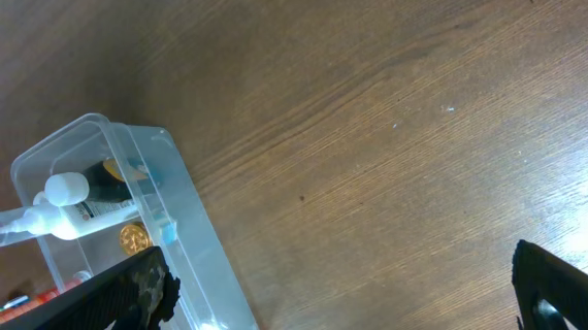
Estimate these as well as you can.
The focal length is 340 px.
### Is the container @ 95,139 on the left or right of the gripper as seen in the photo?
Left

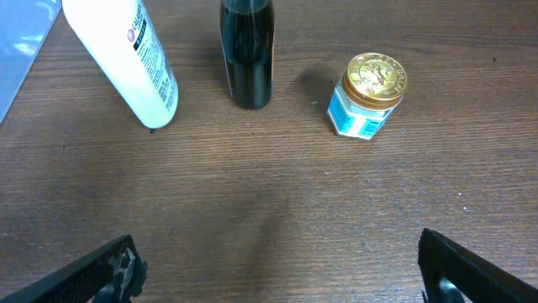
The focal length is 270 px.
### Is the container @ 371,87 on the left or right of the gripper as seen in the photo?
Right

